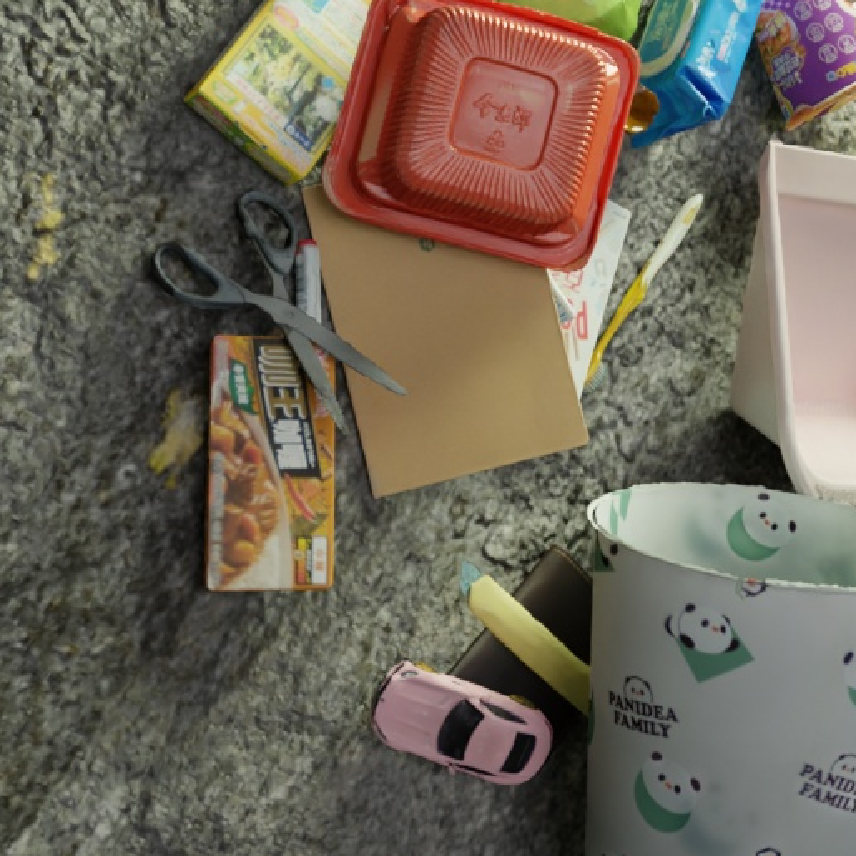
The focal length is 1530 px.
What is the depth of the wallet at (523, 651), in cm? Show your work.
Edges: (552, 549), (514, 782)
Actual size across the view ≈ 15.9 cm
Size in the image = √((552 − 514)² + (782 − 549)²) = 236 px
Depth = focal length × actual size ÷ size in the image = 1530 × 15.9 ÷ 236 = 103.1 cm
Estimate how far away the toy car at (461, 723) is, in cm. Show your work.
Edges: (376, 694), (548, 756)
Actual size across the view ≈ 11.5 cm
Size in the image = √((548 − 376)² + (756 − 694)²) = 183 px
Depth = focal length × actual size ÷ size in the image = 1530 × 11.5 ÷ 183 = 96.1 cm
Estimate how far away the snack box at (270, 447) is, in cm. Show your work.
Edges: (270, 335), (270, 591)
Actual size across the view ≈ 15.6 cm
Size in the image = 591 − 335 = 256 px
Depth = focal length × actual size ÷ size in the image = 1530 × 15.6 ÷ 256 = 93.2 cm
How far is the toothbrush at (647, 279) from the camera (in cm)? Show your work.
Edges: (703, 195), (582, 386)
Actual size across the view ≈ 16.5 cm
Size in the image = √((703 − 582)² + (386 − 195)²) = 226 px
Depth = focal length × actual size ÷ size in the image = 1530 × 16.5 ÷ 226 = 111.7 cm
